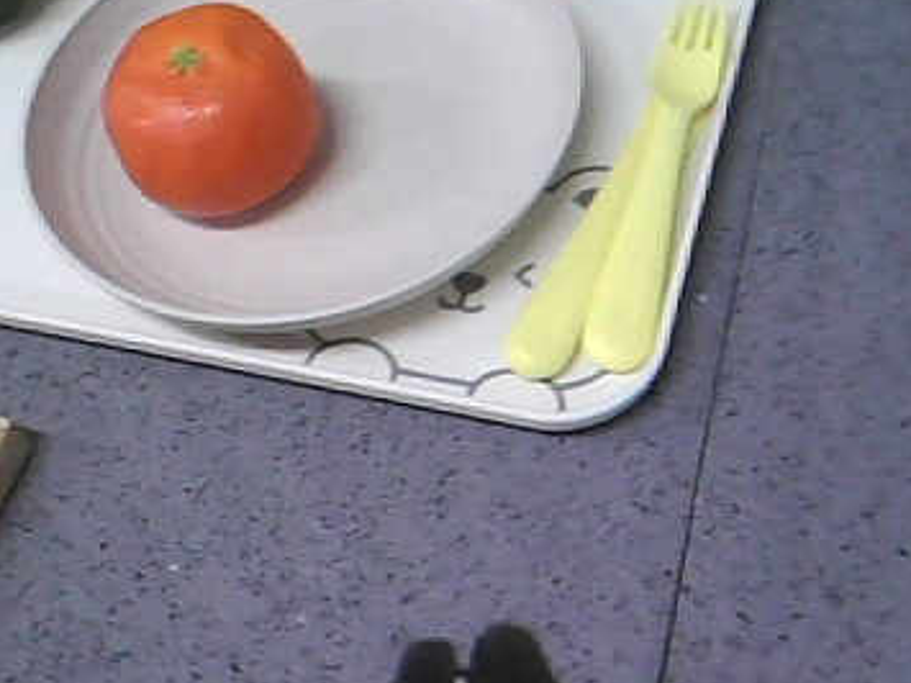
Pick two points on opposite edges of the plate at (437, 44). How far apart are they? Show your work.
True size ~ 19.9 cm
Opposite edges: (32, 186), (580, 49)
Size in pixels = sqrt((580 - 32)**2 + (186 - 49)**2) = 565 px
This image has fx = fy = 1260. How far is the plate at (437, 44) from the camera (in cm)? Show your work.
Distance from the camera = focal length * true size / size in pixels = 1260 * 19.9 / 565 = 44.4 cm
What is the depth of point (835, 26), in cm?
47.7
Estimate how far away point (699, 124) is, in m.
0.446
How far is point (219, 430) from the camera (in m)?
0.409
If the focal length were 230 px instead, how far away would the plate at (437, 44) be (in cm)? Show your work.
Distance from the camera = focal length * true size / size in pixels = 230 * 19.9 / 565 = 8.1 cm
